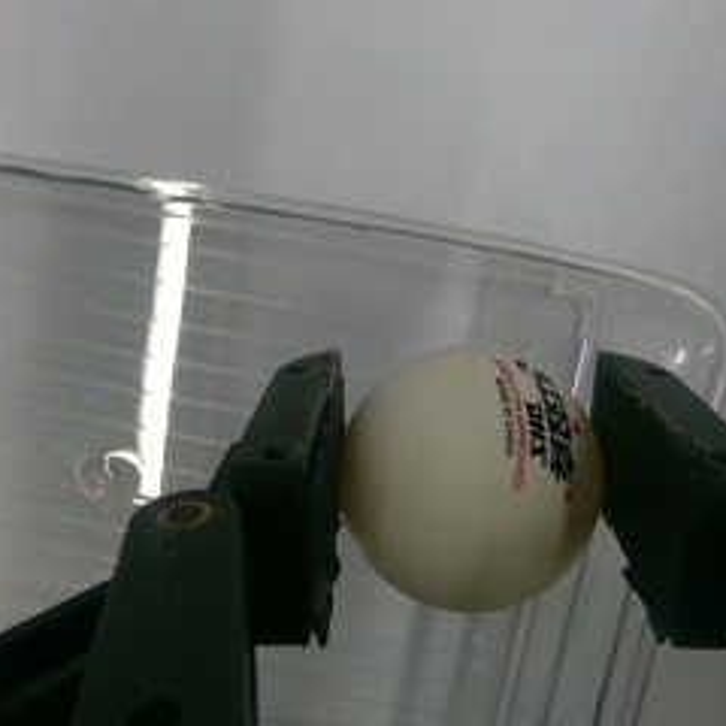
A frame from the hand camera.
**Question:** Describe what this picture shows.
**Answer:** A black gripper holds a white ping-pong ball with printed lettering over a clear plastic container on a pale grey surface.

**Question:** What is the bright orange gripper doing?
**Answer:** The gripper is black, not orange, and it is holding something between its fingers.

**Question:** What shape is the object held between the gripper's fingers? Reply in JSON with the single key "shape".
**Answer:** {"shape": "sphere"}

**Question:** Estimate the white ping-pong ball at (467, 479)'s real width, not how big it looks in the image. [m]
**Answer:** 0.033 meters

